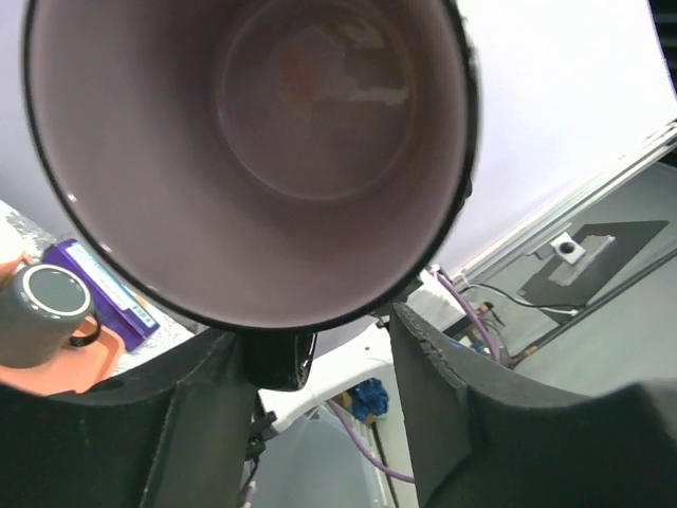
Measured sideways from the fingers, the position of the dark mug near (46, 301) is 303 mm to the left.
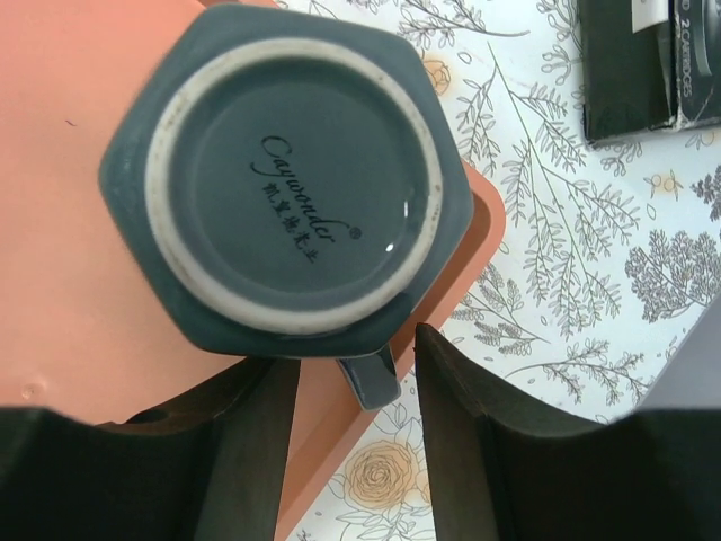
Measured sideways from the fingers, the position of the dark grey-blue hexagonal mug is 11 mm to the left.
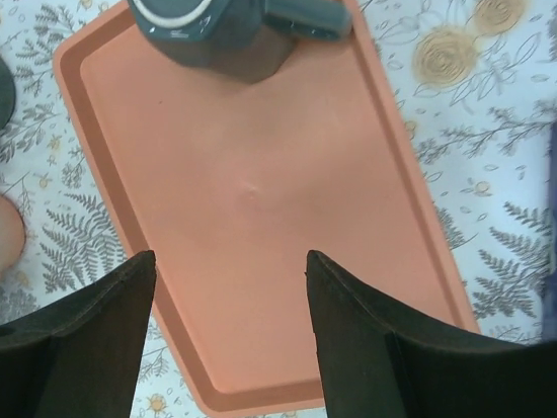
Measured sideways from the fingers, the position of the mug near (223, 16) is 4 mm to the left.
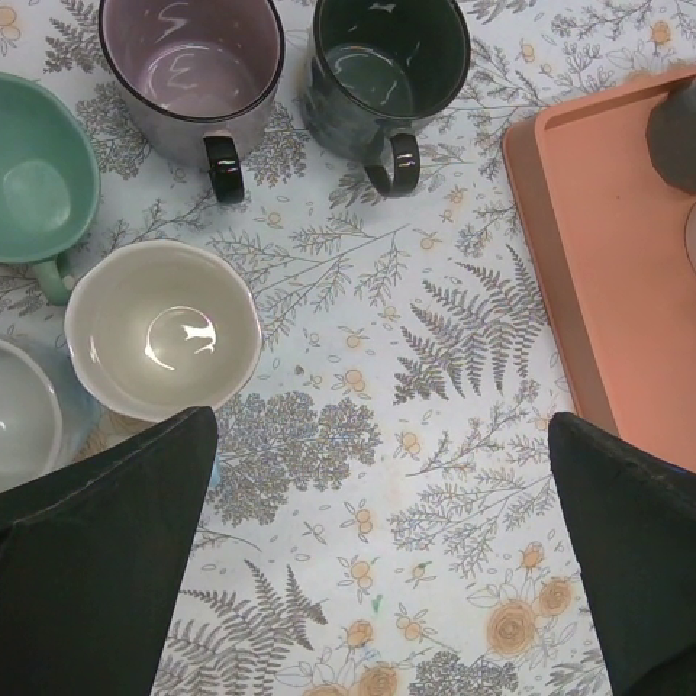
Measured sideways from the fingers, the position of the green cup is 215 mm to the left.
